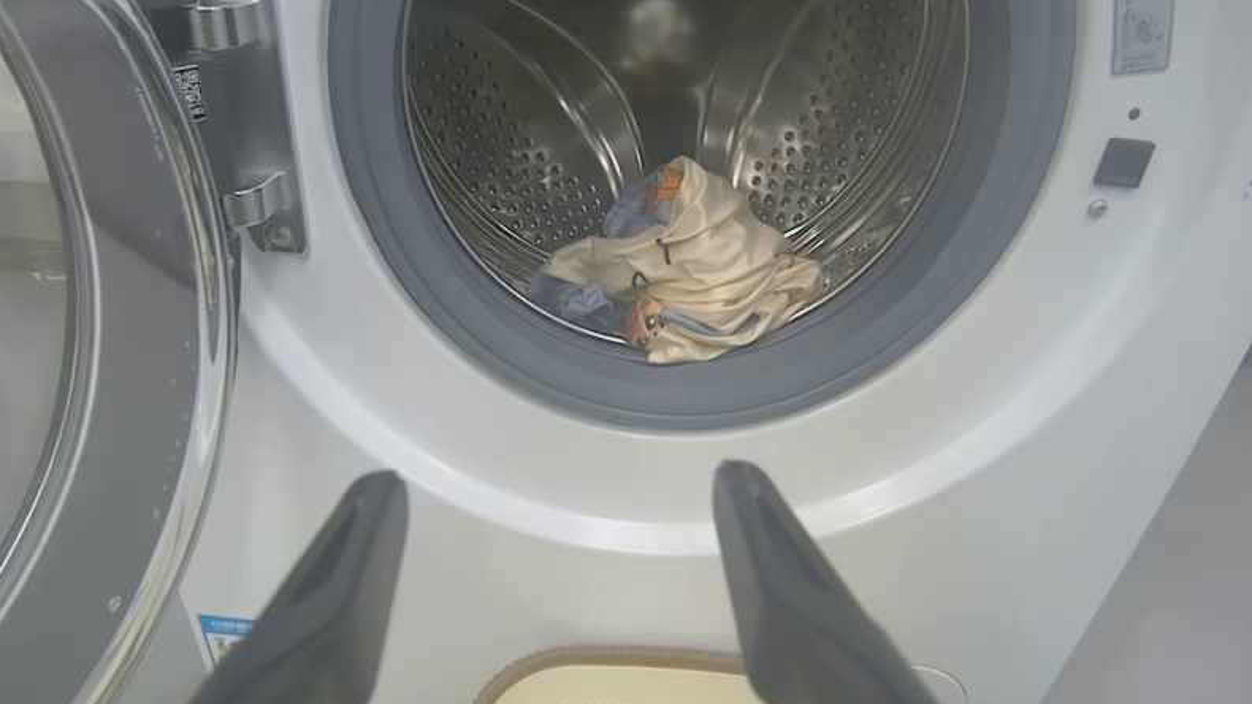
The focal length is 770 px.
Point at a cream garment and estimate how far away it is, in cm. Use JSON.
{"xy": [704, 268], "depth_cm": 46.4}
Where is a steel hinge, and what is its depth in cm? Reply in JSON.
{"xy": [225, 62], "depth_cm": 32.1}
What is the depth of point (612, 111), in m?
0.684
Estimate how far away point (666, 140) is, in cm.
68.8
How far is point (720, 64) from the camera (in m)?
0.653
